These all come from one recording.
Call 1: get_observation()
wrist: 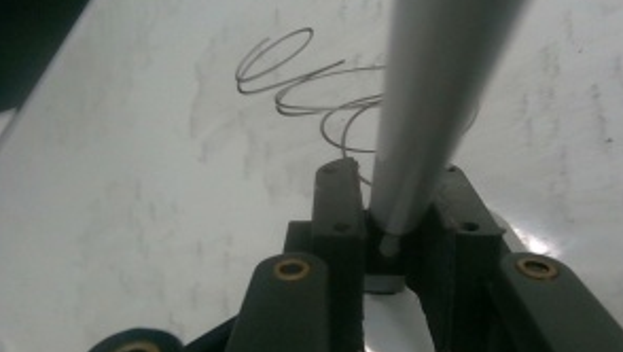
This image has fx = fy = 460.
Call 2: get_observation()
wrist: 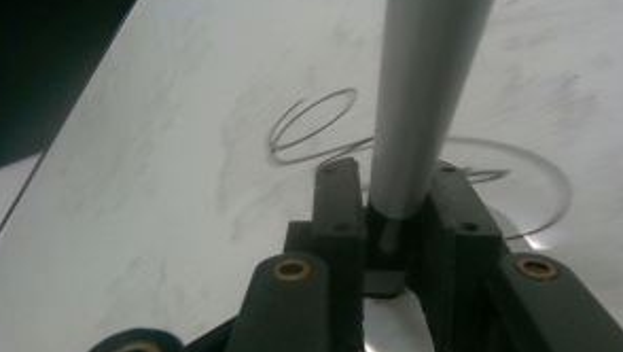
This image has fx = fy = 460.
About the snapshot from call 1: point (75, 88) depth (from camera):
0.250 metres.
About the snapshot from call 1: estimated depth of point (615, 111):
0.100 metres.
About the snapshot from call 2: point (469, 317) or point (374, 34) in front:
Point (469, 317).
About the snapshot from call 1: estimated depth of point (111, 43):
0.244 metres.
